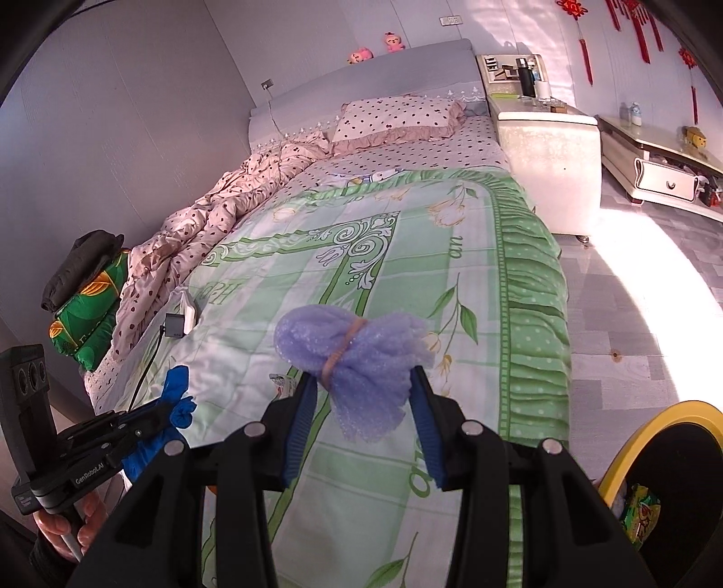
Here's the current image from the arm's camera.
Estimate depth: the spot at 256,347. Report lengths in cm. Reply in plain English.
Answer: Looks like 48.9 centimetres.
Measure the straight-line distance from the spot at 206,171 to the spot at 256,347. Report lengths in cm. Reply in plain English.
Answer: Around 205.1 centimetres, point to point.
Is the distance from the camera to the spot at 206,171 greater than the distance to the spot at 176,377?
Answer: yes
